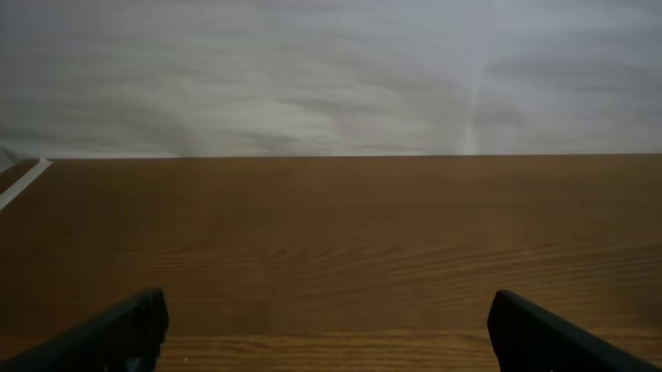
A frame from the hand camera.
Depth estimate for the pale wall at (311, 72), please. [mm] No need to be exact. Don't use digits. -> five hundred eighty-one millimetres
Compute the depth of the spot at (505, 253) in camera coordinates. [mm] No need to be exact. Don't use digits. -> four hundred thirteen millimetres
Range to the spot at (638, 234), in mm? No need to be exact. Don't use digits. -> four hundred forty-one millimetres
For this image, is the spot at (286, 299) less than 200 millimetres away from the camera? Return a boolean. -> false
So how far away from us is the spot at (575, 334) in this picture, in mm? No need to be exact. Don't use digits. -> sixty-nine millimetres
